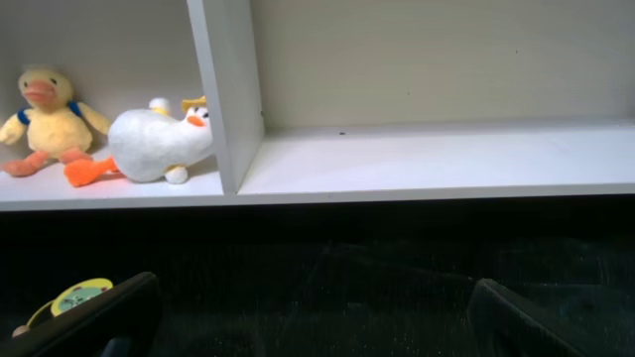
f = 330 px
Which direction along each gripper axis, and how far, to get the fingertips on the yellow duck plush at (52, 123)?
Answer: Left by 0.319 m, then down by 0.047 m, then forward by 0.291 m
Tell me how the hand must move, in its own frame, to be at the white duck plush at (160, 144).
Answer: Left by 0.160 m, then down by 0.047 m, then forward by 0.227 m
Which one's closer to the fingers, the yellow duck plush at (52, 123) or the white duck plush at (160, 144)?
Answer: The white duck plush
